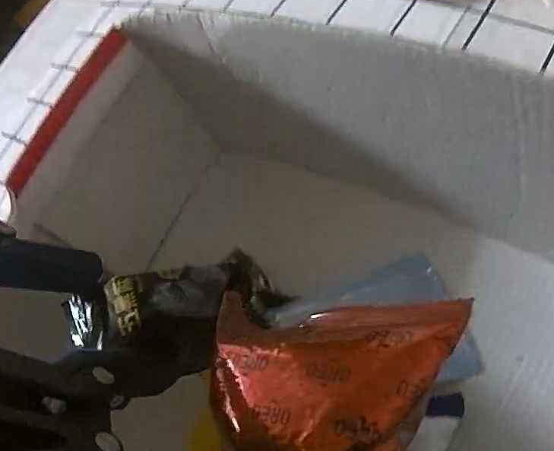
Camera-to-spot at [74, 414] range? The camera is separated from the spot at [74, 414] by 132 mm.
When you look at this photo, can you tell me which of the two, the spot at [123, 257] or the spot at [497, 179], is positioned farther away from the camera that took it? Checking the spot at [123, 257] against the spot at [497, 179], the farther from the camera turns out to be the spot at [123, 257].
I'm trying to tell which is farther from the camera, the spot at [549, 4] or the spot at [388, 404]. In terms of distance to the camera, between the spot at [549, 4] and the spot at [388, 404] the larger belongs to the spot at [549, 4].
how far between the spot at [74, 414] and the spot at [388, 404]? The spot at [388, 404] lies at a distance from the spot at [74, 414] of about 79 mm.
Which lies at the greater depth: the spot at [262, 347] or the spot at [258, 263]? Of the two, the spot at [262, 347] and the spot at [258, 263], the farther is the spot at [258, 263].
